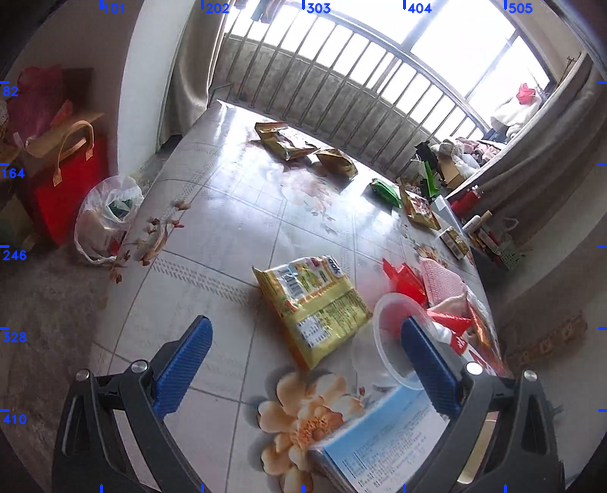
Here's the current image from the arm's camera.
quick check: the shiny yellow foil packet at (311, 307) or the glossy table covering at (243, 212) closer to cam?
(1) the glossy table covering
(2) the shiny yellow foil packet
(2)
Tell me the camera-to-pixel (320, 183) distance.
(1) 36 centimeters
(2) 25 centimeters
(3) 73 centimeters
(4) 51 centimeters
(1)
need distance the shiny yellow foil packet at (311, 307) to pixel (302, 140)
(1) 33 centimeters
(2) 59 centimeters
(1)
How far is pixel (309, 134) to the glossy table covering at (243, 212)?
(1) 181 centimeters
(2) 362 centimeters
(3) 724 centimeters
(1)
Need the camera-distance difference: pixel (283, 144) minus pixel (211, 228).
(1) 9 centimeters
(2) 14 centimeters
(2)
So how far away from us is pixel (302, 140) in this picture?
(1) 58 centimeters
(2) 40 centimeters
(2)
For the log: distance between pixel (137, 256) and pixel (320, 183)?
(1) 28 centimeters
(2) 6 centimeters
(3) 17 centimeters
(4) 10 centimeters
(1)
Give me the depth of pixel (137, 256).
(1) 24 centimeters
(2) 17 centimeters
(2)
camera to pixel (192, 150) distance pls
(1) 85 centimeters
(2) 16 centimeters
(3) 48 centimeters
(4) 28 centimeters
(4)
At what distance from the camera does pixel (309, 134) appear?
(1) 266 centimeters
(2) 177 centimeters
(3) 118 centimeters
(2)
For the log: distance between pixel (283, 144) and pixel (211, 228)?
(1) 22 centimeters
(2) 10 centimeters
(1)
